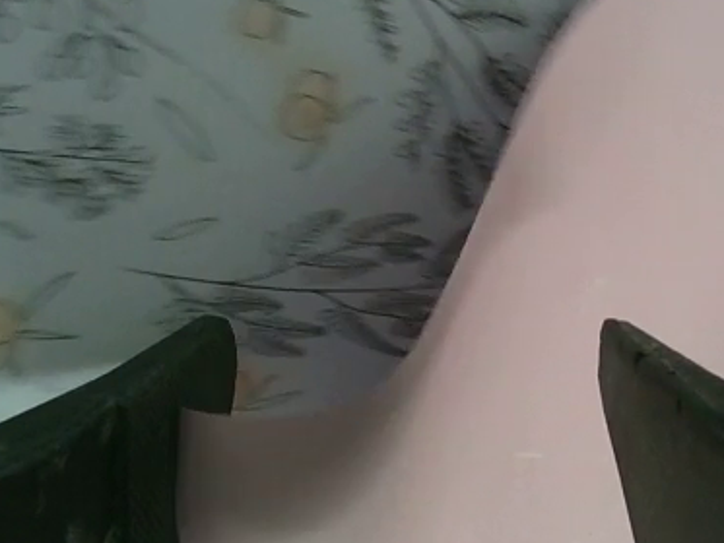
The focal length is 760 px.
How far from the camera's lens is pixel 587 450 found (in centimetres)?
22.6

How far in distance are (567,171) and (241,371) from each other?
0.284 feet

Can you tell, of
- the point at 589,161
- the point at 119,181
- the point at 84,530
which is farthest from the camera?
the point at 589,161

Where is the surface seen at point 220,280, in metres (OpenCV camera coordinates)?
(-0.027, 0.002, 0.150)

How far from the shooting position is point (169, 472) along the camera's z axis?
11.6cm

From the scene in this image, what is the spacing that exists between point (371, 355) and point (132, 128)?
0.075m

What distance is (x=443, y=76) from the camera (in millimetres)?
150

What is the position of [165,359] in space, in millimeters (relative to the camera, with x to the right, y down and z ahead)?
(-30, 14, 121)

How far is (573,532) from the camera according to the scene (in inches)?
9.59

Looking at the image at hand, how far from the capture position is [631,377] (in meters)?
0.122

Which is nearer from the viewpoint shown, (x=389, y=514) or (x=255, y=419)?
(x=255, y=419)

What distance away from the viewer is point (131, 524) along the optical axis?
10.2cm

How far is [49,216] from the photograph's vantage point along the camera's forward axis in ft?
0.427

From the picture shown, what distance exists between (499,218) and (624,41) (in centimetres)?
4.8

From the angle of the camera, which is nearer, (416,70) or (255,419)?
(416,70)

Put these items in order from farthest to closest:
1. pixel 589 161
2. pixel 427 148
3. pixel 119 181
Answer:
1. pixel 589 161
2. pixel 427 148
3. pixel 119 181

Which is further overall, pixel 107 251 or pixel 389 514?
pixel 389 514

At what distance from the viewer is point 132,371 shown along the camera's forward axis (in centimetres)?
11.6

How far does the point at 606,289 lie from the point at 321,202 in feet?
0.291

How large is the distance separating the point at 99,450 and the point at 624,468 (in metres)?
0.084

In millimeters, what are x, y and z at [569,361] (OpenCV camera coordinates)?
(56, 24, 205)

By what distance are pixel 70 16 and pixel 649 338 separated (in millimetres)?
106

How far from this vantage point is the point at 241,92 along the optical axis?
13.4cm
